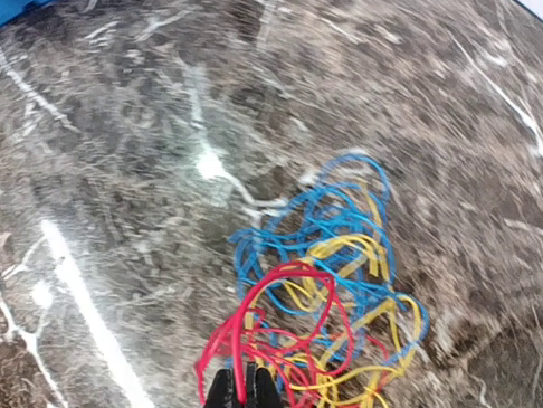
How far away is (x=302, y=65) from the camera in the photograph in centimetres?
32.2

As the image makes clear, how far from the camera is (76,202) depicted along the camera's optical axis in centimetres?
30.1

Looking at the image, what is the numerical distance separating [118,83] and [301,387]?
31.0 cm

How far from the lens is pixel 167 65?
33.9cm

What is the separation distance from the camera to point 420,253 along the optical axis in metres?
0.260

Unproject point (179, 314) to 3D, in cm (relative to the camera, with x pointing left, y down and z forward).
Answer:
(6.5, 8.0, 26.2)

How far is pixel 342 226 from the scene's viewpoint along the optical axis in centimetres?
27.2

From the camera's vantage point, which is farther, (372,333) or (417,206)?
(417,206)

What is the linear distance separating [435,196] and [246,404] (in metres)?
0.236

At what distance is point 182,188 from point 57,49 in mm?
255

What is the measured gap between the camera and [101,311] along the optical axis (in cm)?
26.7

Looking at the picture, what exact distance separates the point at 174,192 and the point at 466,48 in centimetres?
29.8

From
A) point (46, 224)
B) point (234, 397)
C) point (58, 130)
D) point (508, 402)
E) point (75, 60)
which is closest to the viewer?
point (234, 397)

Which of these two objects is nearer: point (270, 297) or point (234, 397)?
point (234, 397)

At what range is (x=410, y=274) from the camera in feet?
0.839

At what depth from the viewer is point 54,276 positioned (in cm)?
28.0

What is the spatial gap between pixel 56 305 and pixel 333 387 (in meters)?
0.223

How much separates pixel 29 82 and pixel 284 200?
12.72 inches

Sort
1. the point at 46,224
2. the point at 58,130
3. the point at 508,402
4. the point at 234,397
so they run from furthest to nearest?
the point at 58,130 → the point at 46,224 → the point at 508,402 → the point at 234,397

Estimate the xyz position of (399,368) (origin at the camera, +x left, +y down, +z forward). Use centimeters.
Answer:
(-8.8, 11.1, 23.5)

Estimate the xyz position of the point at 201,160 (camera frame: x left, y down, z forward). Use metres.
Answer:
(0.056, -0.035, 0.301)

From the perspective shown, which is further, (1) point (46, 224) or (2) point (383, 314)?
(1) point (46, 224)

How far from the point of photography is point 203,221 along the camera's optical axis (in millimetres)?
284
